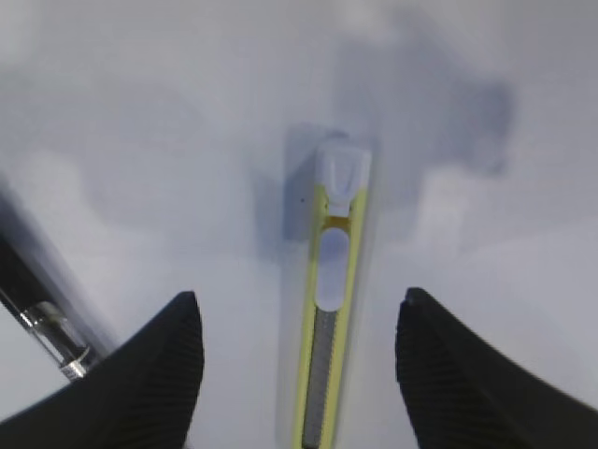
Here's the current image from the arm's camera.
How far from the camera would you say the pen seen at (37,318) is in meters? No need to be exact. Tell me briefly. It's 0.15 m away.
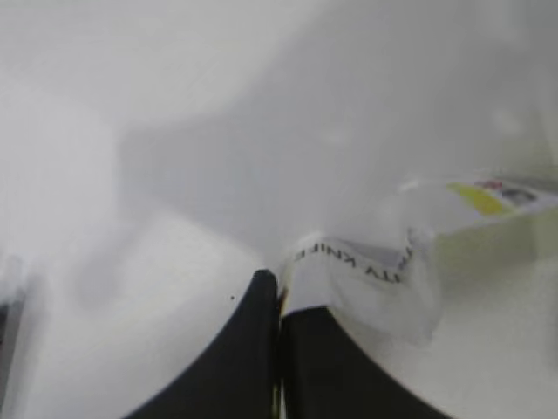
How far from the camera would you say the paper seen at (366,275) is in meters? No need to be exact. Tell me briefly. It's 0.12 m away.
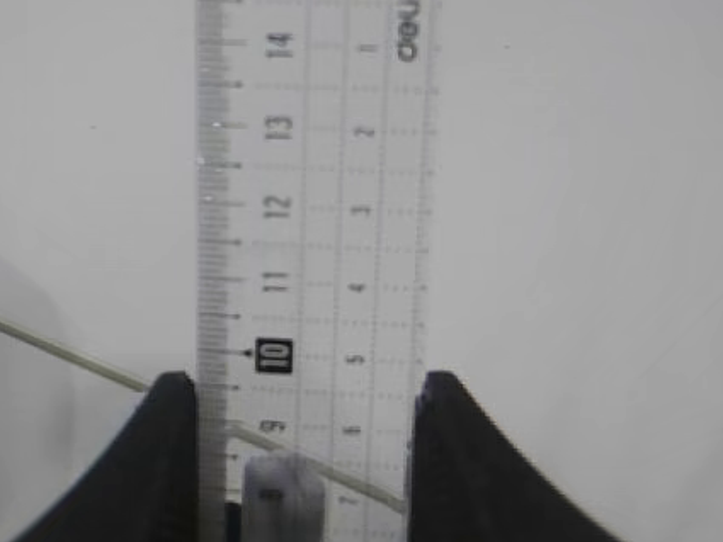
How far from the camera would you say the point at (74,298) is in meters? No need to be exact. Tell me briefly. It's 0.30 m away.
